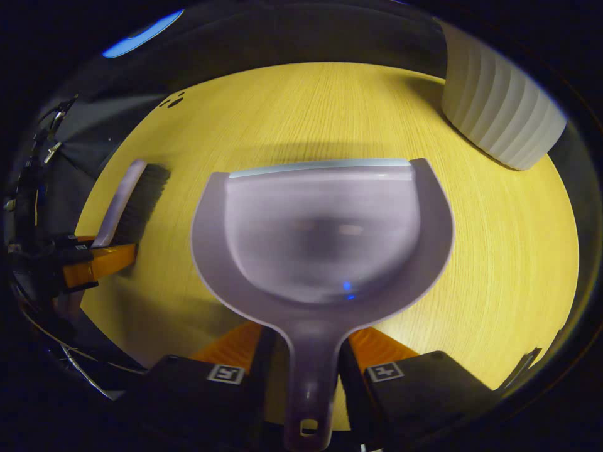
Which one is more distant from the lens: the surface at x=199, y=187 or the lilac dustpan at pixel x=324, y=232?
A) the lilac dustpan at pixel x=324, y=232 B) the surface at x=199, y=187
B) the surface at x=199, y=187

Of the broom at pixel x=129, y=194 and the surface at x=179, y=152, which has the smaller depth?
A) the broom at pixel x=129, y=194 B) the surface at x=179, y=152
A) the broom at pixel x=129, y=194

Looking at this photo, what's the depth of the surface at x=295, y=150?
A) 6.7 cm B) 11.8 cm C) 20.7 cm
C) 20.7 cm

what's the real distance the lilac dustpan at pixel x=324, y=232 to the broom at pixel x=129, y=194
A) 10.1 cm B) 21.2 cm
B) 21.2 cm

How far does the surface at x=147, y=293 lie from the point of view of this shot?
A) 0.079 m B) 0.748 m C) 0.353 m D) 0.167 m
D) 0.167 m

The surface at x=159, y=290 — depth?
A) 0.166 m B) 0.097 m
A) 0.166 m

